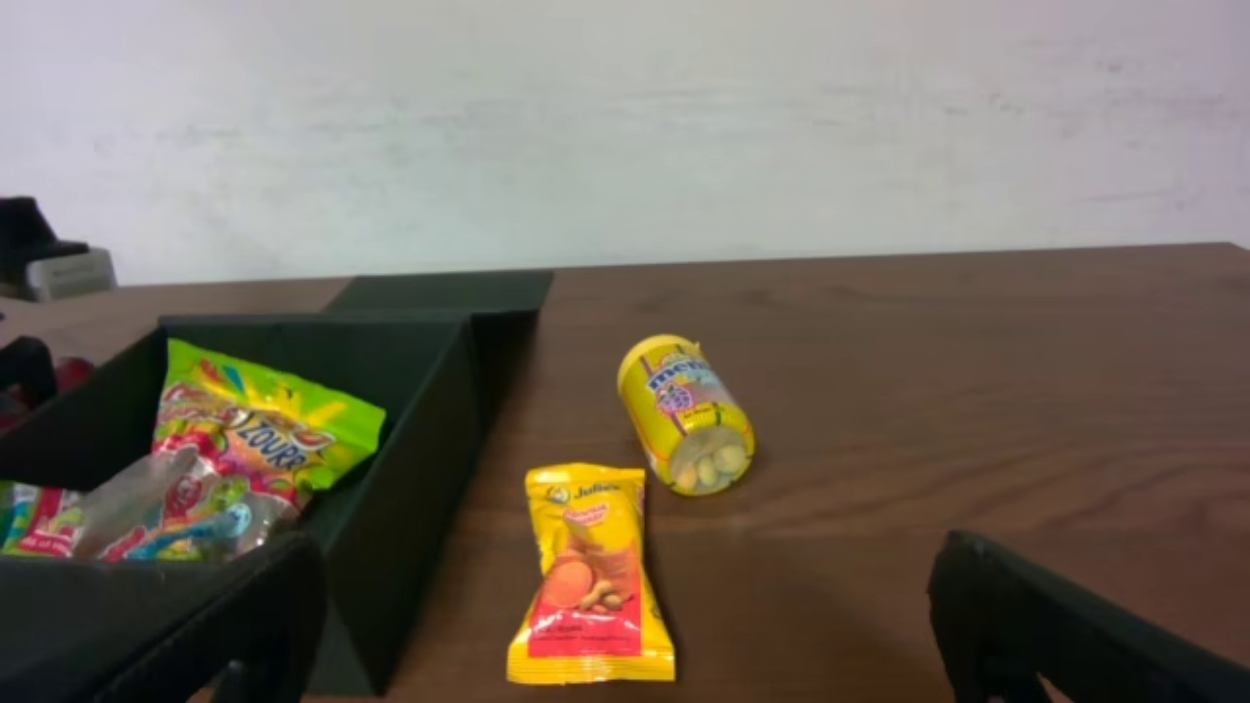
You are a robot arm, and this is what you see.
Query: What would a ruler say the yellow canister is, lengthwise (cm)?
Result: About 9.5 cm
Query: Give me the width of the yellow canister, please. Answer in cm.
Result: About 5.3 cm
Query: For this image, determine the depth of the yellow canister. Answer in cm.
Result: About 31.2 cm
